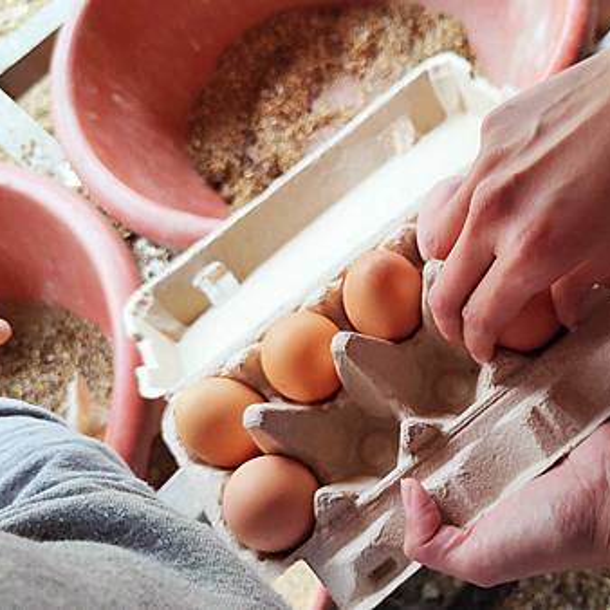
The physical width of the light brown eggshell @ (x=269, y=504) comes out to 4.4 cm.
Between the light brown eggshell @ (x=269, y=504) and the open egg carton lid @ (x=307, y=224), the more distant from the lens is the open egg carton lid.
